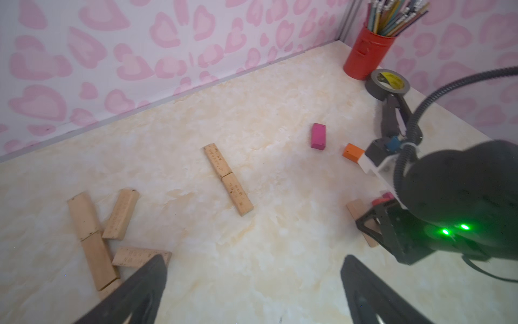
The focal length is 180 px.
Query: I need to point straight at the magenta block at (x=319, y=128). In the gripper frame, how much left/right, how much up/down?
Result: Move the gripper 152 millimetres right and 39 millimetres down.
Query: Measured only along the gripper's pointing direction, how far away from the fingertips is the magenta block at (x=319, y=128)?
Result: I'd say 341 millimetres.
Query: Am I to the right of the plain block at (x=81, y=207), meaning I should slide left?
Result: Yes.
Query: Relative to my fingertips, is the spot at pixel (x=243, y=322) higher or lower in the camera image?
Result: In the camera image, the spot at pixel (x=243, y=322) appears lower than the fingertips.
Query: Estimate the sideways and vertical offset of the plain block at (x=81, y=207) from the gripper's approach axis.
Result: To center the plain block at (x=81, y=207) on the tool axis, the gripper moves 279 millimetres left and 108 millimetres down.
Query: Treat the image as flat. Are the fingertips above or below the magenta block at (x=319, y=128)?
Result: In the image, the fingertips are below the magenta block at (x=319, y=128).
